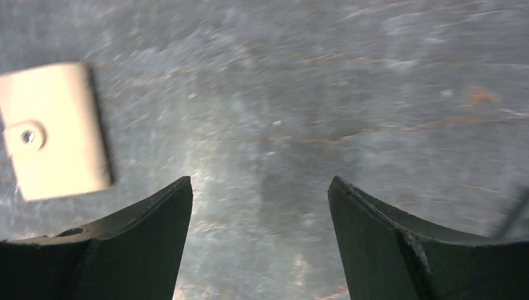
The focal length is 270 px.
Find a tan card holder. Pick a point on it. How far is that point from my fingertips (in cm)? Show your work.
Where the fingertips would meet: at (260, 181), depth ≈ 15.0 cm
Tan card holder: at (52, 131), depth ≈ 21.6 cm
Ahead = object depth - fingertip depth = 21.6 - 15.0 = 6.6 cm
Right of the fingertips ≈ -16.9 cm
Down from the fingertips ≈ -3.2 cm
Total distance = sqrt(ahead^2 + right^2 + down^2) = sqrt(6.6^2 + (-16.9)^2 + (-3.2)^2) = 18.4 cm
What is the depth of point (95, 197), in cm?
23.8
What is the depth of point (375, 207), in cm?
9.8
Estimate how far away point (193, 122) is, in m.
0.219
